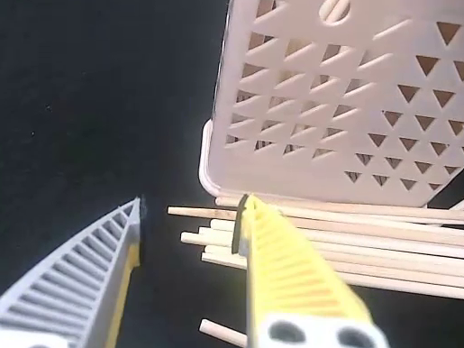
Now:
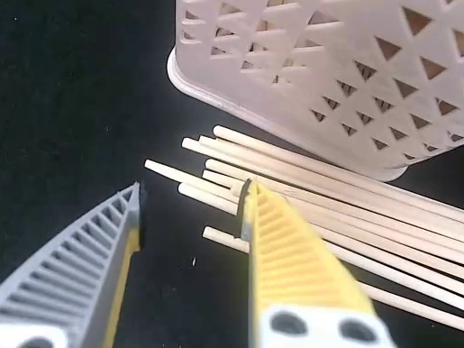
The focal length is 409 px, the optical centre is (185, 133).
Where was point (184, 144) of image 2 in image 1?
[180, 237]
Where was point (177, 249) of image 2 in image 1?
[172, 344]
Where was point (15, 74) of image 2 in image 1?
[27, 172]
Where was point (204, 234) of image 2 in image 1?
[201, 328]
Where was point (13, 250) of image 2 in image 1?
out of view
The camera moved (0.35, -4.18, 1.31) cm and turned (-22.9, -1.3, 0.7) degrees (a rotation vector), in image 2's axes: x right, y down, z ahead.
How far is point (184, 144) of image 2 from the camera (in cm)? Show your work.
In image 1: (180, 237)
Lens distortion: small
Without the rotation = (180, 237) rotated by (22.9, 1.3, -0.7) degrees = (190, 71)
Shift in y = 71 - 144 = -73 px
Pixels from centre = 71 - 133 = -62 px
Depth = (focal length × move down - pixels from centre × move ahead) / shift = (409 × (-4.18) - (-62) × 1.31) / (-73) = (-1709.62 - (-81.22)) / (-73) = -1628.4 / (-73) = 22.3 cm
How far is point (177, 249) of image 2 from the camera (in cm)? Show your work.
In image 1: (172, 344)
Lens distortion: small
Without the rotation = (172, 344) rotated by (22.9, 1.3, -0.7) degrees = (184, 164)
Shift in y = 164 - 249 = -85 px
Pixels from centre = 164 - 133 = 31 px
Depth = (focal length × move down - pixels from centre × move ahead) / shift = (409 × (-4.18) - 31 × 1.31) / (-85) = (-1709.62 - 40.61) / (-85) = -1750.23 / (-85) = 20.6 cm
